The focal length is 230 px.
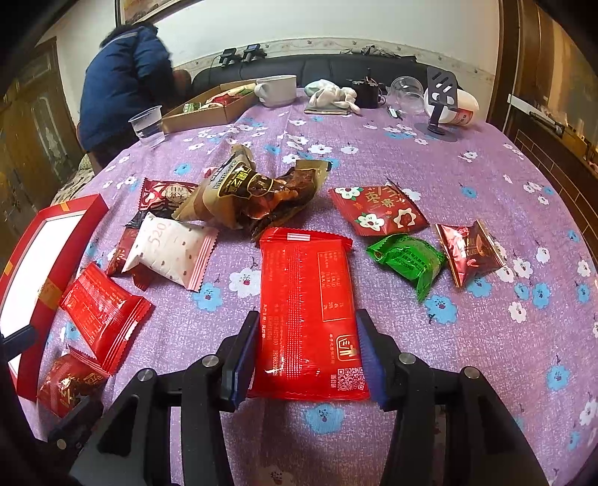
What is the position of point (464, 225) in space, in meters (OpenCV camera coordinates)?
(0.142, -0.029, 0.168)

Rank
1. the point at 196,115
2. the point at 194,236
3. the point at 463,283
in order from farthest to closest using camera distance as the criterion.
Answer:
the point at 196,115 > the point at 194,236 > the point at 463,283

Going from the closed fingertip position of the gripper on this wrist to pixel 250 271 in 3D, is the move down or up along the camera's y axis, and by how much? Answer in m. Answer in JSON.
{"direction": "up", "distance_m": 0.027}

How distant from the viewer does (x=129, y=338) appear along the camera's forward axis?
11.3cm

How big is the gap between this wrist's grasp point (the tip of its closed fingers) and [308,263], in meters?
0.034

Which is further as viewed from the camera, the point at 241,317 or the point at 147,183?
the point at 147,183

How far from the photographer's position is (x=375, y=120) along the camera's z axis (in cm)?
33.1

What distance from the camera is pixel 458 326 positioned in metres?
0.114

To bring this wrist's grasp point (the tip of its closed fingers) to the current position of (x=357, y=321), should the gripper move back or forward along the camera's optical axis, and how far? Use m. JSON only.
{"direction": "back", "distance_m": 0.021}

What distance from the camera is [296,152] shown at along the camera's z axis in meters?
0.235

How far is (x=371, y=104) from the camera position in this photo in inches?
14.74

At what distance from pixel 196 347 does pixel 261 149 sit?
229mm

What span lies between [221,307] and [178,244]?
0.055 meters

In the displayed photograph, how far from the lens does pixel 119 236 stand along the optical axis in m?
0.182

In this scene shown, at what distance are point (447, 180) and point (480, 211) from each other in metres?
0.054

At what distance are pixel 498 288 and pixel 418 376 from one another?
124 millimetres

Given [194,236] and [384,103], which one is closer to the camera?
[194,236]

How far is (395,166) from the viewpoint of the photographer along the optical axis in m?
0.226

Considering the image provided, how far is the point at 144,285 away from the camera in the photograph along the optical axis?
5.58 inches

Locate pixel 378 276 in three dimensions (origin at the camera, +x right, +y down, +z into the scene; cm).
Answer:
(4.7, 1.2, 14.2)

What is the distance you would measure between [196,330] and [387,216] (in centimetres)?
14.8

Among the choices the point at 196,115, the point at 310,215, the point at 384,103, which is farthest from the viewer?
the point at 384,103

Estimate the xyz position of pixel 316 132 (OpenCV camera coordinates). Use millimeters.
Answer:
(16, -171, 281)

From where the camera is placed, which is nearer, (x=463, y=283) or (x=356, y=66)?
(x=463, y=283)

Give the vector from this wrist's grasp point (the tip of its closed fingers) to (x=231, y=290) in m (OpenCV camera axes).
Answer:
(-0.048, -0.016, 0.012)

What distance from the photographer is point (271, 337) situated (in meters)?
0.108
